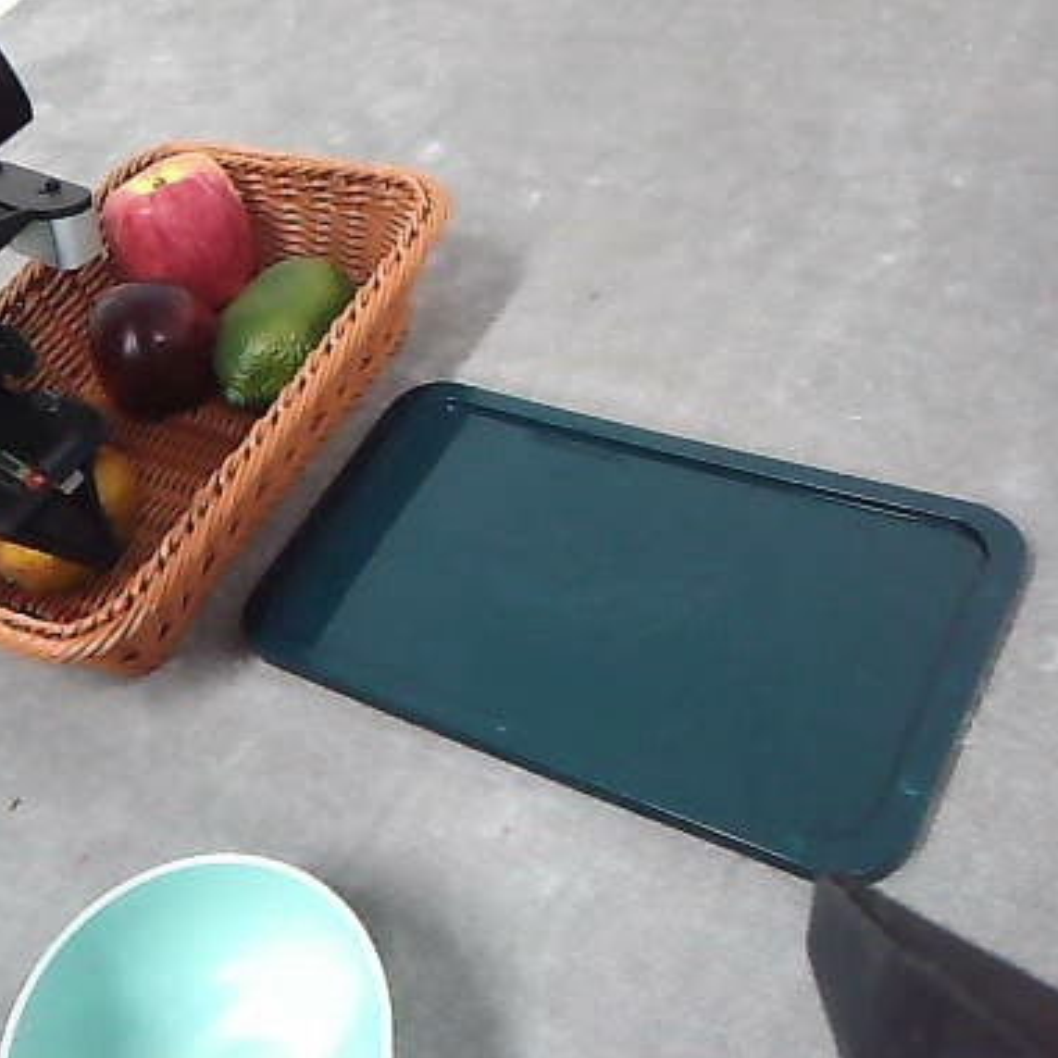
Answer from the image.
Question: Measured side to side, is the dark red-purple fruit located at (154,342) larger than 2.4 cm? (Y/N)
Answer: Y

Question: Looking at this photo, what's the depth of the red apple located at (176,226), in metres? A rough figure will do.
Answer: 0.58 m

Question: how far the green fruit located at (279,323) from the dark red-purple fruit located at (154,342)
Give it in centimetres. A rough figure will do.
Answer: 6 cm

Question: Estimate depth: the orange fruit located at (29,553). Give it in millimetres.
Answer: 518 mm

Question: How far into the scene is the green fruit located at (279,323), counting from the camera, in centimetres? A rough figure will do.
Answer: 54 cm

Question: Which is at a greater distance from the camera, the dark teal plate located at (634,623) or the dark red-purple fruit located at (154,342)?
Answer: the dark red-purple fruit

